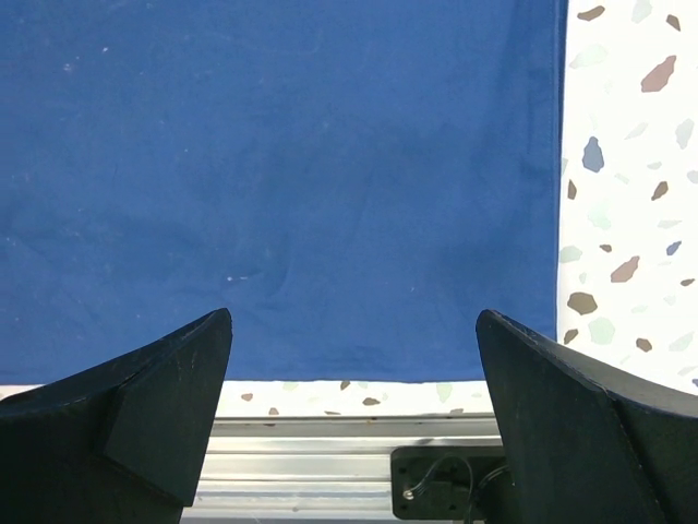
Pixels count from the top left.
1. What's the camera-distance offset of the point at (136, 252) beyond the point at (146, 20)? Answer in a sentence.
The difference in camera distance, the point at (136, 252) minus the point at (146, 20), is 5.1 cm.
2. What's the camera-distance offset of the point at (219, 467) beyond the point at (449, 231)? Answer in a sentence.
The difference in camera distance, the point at (219, 467) minus the point at (449, 231), is 9.0 cm.
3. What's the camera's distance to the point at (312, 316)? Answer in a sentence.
Looking through the camera, the point at (312, 316) is about 30.3 cm away.
